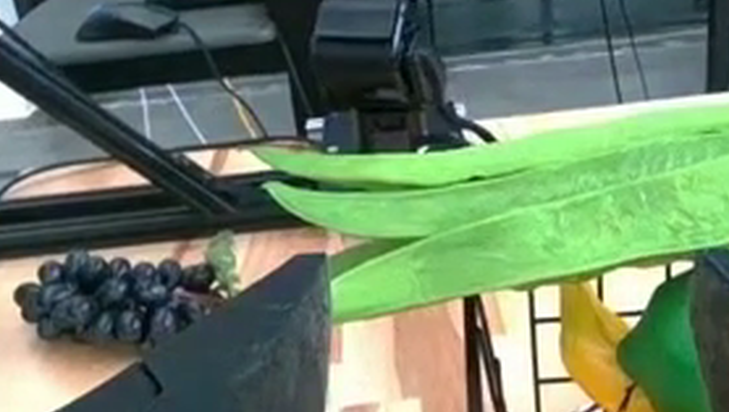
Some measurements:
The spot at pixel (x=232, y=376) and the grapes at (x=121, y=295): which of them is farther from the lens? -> The grapes at (x=121, y=295)
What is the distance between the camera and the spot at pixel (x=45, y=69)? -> 63.5 centimeters
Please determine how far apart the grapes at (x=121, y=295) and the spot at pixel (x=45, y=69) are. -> 20.2 centimeters
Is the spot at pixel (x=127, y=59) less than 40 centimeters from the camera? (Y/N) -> N
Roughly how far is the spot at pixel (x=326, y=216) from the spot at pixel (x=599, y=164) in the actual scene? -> 9.8 centimeters
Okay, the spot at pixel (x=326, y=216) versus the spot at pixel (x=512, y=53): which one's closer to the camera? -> The spot at pixel (x=326, y=216)
